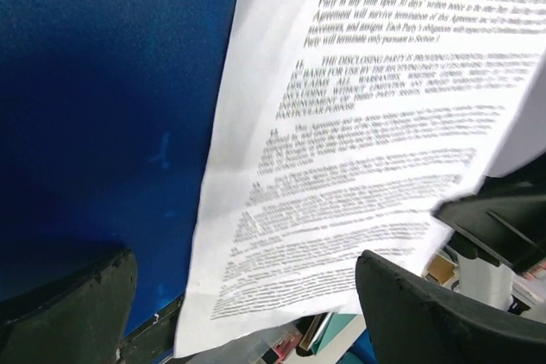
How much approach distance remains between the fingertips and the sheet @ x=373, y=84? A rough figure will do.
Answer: About 7 cm.
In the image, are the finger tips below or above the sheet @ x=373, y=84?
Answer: Below.
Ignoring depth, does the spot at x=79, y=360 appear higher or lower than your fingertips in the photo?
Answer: Lower.
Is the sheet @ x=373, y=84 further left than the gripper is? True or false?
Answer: False.
